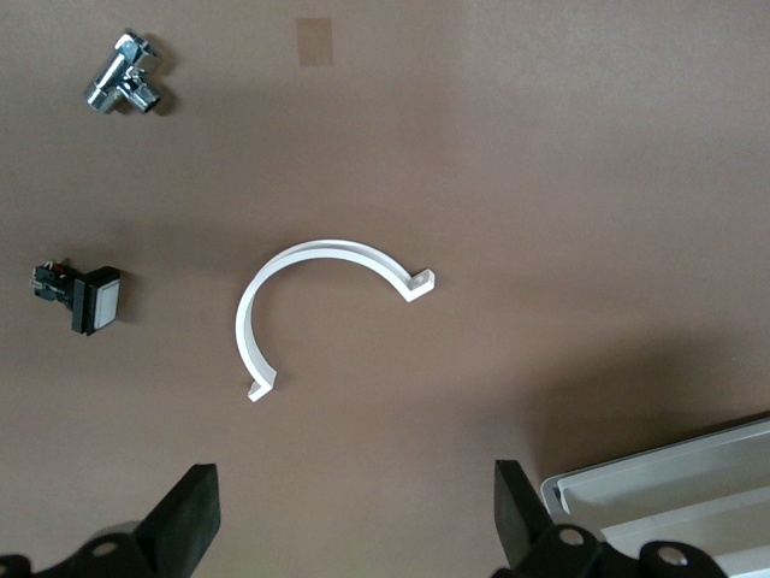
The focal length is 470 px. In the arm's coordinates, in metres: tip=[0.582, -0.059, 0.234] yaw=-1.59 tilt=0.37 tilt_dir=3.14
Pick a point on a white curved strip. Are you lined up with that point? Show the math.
White curved strip: at (351, 252)
Where the gripper would land: (373, 239)
Gap right in the picture: about -0.017 m
Gap up in the picture: about -0.003 m
Picture right, in the arm's axes = (cos(yaw), sin(yaw)) = (cos(-1.59), sin(-1.59)) = (-0.019, -1.000)
Picture up, in the arm's axes = (-sin(yaw), cos(yaw)) = (1.000, -0.019)
Move = gap right * picture right + gap up * picture up = -0.017 * (-0.019, -1.000) + (-0.003) * (1.000, -0.019) = (-0.003, 0.017) m
Goal = tip + move = (0.582, -0.059) + (-0.003, 0.017) = (0.579, -0.042) m
Length of the move = sqrt((-0.003)^2 + 0.017^2) = 0.017 m
Lined up (within 0.02 m)? 0.017 < 0.02, so yes
